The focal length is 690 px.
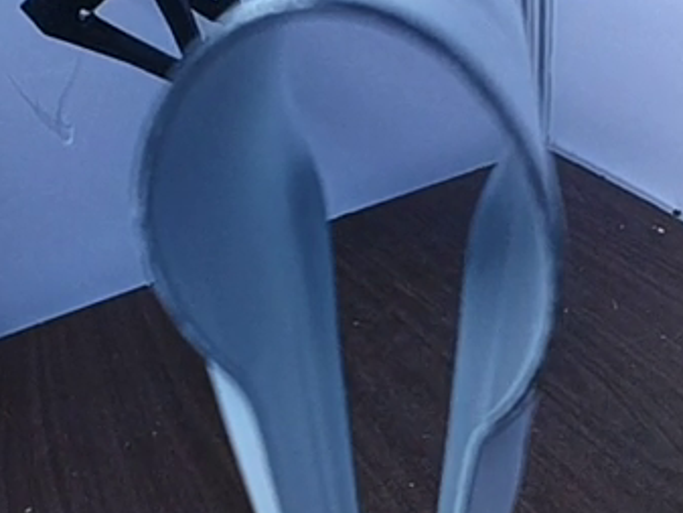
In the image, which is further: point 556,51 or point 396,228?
point 556,51

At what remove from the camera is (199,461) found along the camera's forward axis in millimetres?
422

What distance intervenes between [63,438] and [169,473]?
0.296ft

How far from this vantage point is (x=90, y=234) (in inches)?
24.32

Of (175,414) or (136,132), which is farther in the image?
(136,132)

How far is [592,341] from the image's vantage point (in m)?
0.478

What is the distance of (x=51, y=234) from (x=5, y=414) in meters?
0.190

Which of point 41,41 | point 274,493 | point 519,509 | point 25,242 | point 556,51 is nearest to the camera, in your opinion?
point 274,493

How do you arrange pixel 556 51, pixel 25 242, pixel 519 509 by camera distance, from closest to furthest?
pixel 519 509 → pixel 25 242 → pixel 556 51

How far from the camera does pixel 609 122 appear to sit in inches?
27.11

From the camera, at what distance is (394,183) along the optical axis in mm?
746

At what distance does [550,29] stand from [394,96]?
0.202m

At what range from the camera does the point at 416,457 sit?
41.0 centimetres

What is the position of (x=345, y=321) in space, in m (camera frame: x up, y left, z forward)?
(-0.050, -0.003, 0.528)

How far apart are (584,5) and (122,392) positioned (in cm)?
58.1

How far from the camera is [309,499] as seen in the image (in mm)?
62

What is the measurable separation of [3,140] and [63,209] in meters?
0.088

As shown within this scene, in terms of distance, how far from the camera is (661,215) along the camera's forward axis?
0.609m

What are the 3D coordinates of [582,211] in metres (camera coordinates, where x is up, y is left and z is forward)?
(0.042, -0.230, 0.630)

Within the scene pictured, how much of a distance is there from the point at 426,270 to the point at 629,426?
0.226 meters

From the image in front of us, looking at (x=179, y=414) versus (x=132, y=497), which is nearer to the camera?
(x=132, y=497)

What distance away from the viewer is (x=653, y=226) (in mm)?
597

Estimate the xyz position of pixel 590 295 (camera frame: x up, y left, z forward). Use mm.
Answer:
(-31, -198, 524)
